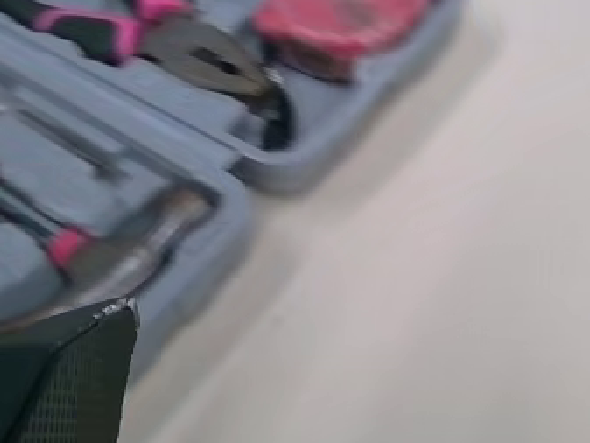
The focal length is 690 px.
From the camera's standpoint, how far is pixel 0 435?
0.204 ft

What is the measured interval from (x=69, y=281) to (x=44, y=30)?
0.122 meters

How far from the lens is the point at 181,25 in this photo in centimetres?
26.6

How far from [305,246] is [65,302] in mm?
72

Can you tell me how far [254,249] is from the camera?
21.3cm

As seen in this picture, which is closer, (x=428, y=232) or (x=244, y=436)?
(x=244, y=436)

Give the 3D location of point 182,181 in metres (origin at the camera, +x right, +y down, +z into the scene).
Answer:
(-0.035, -0.013, 0.218)

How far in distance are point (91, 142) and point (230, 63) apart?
0.057 metres

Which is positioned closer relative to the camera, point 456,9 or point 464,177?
point 464,177

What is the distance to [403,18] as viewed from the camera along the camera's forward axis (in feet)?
0.806

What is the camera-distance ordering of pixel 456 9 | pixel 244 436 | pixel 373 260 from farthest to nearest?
pixel 456 9, pixel 373 260, pixel 244 436

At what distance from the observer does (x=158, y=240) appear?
8.06 inches

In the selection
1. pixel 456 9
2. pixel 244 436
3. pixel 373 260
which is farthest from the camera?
pixel 456 9

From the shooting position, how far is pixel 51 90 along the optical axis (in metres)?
0.247

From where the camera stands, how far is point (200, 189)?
0.214 meters

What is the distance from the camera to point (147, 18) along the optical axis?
0.271m

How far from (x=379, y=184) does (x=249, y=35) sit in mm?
88

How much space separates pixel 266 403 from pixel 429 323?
0.050 meters

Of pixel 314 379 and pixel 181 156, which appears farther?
pixel 181 156

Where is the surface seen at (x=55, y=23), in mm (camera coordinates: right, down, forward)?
(-94, -78, 274)

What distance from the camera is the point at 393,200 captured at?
218 mm

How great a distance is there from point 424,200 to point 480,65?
0.068 m

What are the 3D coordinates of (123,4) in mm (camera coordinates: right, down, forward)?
(-70, -88, 284)
